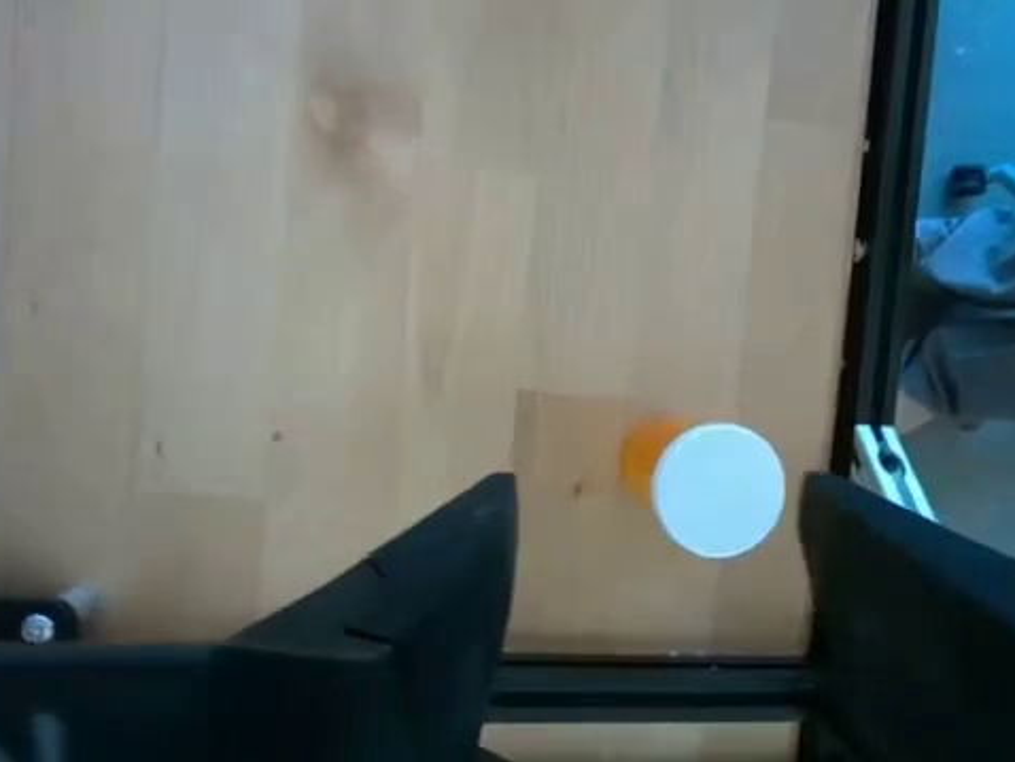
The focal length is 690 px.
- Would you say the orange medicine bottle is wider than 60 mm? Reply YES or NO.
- NO
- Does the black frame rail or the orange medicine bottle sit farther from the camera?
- the black frame rail
